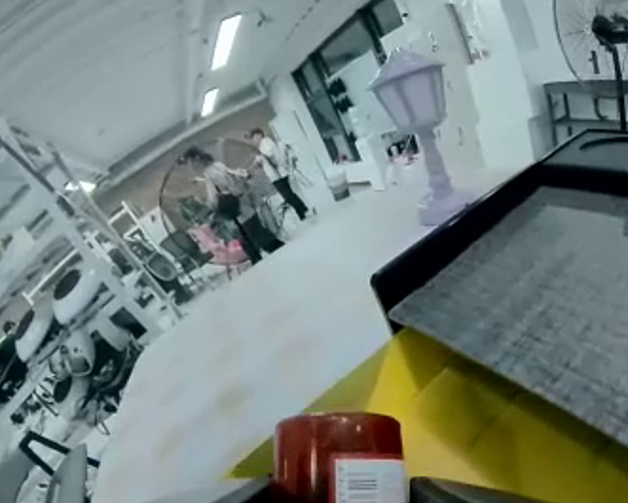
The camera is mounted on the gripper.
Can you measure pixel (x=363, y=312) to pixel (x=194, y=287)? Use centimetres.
I'd say 491.1 cm.

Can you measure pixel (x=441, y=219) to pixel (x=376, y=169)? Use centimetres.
I'd say 484.4 cm.

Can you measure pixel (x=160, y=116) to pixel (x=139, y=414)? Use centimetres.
I'd say 615.7 cm.

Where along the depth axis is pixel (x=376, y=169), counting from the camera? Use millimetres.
About 4894 mm from the camera.

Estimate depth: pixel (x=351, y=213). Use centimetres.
54.9 cm.

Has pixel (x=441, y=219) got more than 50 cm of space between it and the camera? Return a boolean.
false

